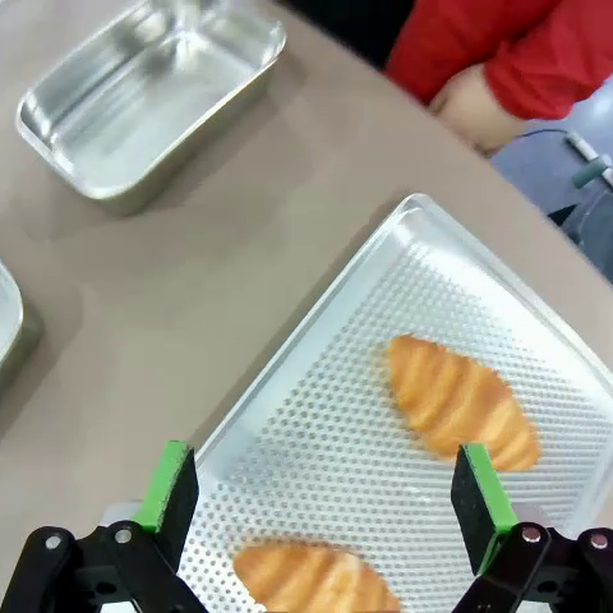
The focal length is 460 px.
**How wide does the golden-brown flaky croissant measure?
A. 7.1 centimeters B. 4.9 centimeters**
A

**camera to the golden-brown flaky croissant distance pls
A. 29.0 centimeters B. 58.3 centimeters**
A

